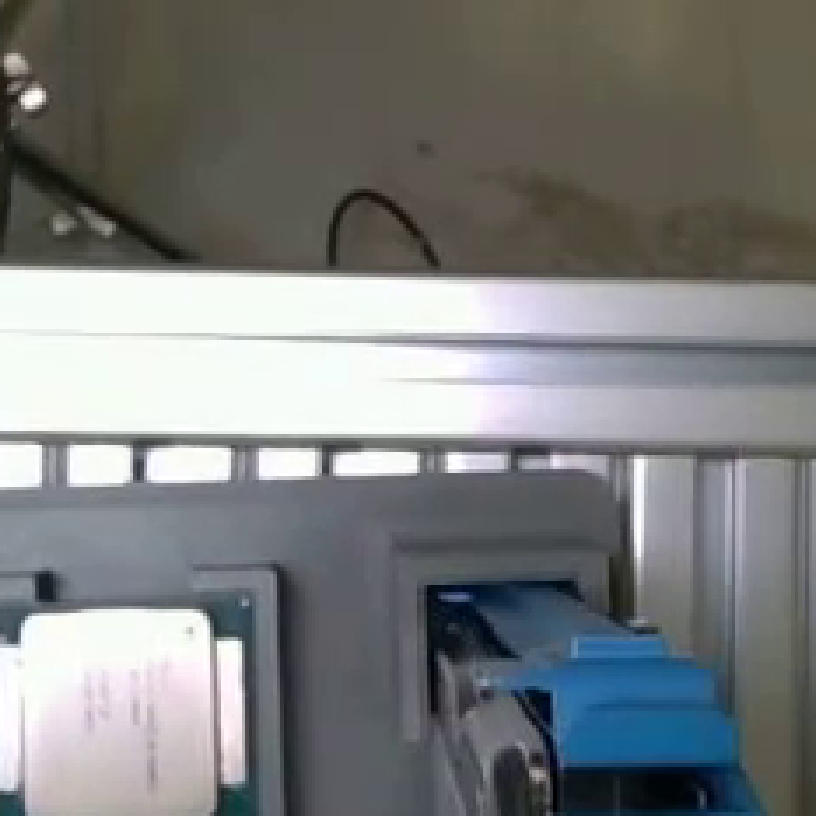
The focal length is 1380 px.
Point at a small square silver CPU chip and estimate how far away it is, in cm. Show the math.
Pixel: (117, 684)
Edge pixels: (24, 721), (216, 715)
Size in the image = sqrt((216 - 24)^2 + (721 - 715)^2) = 192 px
Real size ≈ 3.7 cm
Depth = focal length * real size / size in the image = 1380 * 3.7 / 192 = 26.6 cm
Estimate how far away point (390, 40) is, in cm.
116.1
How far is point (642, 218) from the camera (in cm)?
116.2
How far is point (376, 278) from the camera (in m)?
0.295
